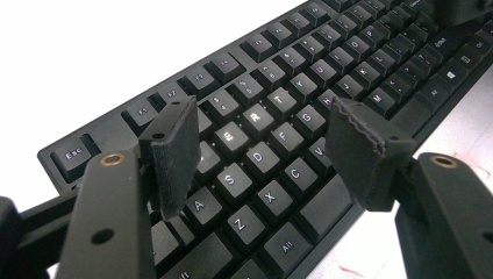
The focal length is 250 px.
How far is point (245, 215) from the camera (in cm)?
11.7
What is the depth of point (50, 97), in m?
0.154
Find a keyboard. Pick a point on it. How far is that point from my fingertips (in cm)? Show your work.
Where the fingertips would meet: pixel (257, 128), depth ≈ 10.8 cm
Keyboard: pixel (362, 50), depth ≈ 17.2 cm
Forward = object depth - fingertip depth = 17.2 - 10.8 = 6.4 cm
Right of the fingertips ≈ 7.4 cm
Down from the fingertips ≈ -5.6 cm
Straight-line distance = √(forward² + right² + down²) = √(6.4² + 7.4² + (-5.6)²) = 11.3 cm
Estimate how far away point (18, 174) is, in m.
0.133
